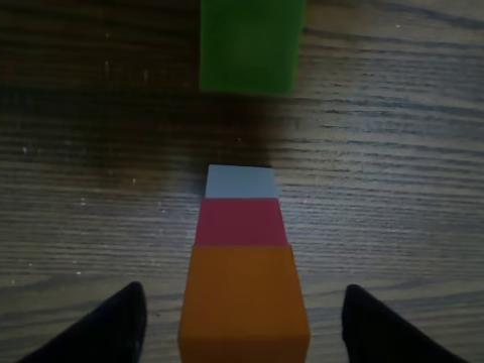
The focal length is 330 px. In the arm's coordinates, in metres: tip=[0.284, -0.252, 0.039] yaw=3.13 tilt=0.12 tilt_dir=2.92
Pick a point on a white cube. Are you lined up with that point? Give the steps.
White cube: at (241, 182)
Where the gripper would land: (237, 210)
Error right in the image ≈ 0.001 m
Error up in the image ≈ 0.020 m
Image right, in the arm's axes = (cos(yaw), sin(yaw)) = (cos(3.13), sin(3.13)) = (-1.000, 0.012)
Image up, in the arm's axes = (-sin(yaw), cos(yaw)) = (-0.012, -1.000)
Move = error right · image right + error up · image up = 0.001 · (-1.000, 0.012) + 0.020 · (-0.012, -1.000) = (-0.001, -0.020) m
New position = tip + move = (0.284, -0.252) + (-0.001, -0.020) = (0.283, -0.272) m
Distance to move = √((-0.001)² + (-0.020)²) = 0.02002 m
Lined up (within 0.02 m)? 0.02002 ≥ 0.02, so no
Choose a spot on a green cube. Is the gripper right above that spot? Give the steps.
Green cube: at (250, 45)
Where the gripper would land: (237, 210)
Error right in the image ≈ 0.003 m
Error up in the image ≈ 0.068 m
Image right, in the arm's axes = (cos(yaw), sin(yaw)) = (cos(3.13), sin(3.13)) = (-1.000, 0.012)
Image up, in the arm's axes = (-sin(yaw), cos(yaw)) = (-0.012, -1.000)
Move = error right · image right + error up · image up = 0.003 · (-1.000, 0.012) + 0.068 · (-0.012, -1.000) = (-0.004, -0.068) m
New position = tip + move = (0.284, -0.252) + (-0.004, -0.068) = (0.280, -0.320) m
Distance to move = √((-0.004)² + (-0.068)²) = 0.068 m
Lined up (within 0.02 m)? 0.068 ≥ 0.02, so no
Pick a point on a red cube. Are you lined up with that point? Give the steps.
Red cube: at (241, 222)
Where the gripper would land: (237, 210)
Error right in the image ≈ 0.000 m
Error up in the image ≈ 0.022 m (measured parallel to the ground, though from here the point appears below the landing spot)
Image right, in the arm's axes = (cos(yaw), sin(yaw)) = (cos(3.13), sin(3.13)) = (-1.000, 0.012)
Image up, in the arm's axes = (-sin(yaw), cos(yaw)) = (-0.012, -1.000)
Move = error right · image right + error up · image up = 0.000 · (-1.000, 0.012) + 0.022 · (-0.012, -1.000) = (0.000, -0.022) m
New position = tip + move = (0.284, -0.252) + (0.000, -0.022) = (0.284, -0.274) m
Distance to move = √(0.000² + (-0.022)²) = 0.022 m
Lined up (within 0.02 m)? 0.022 ≥ 0.02, so no
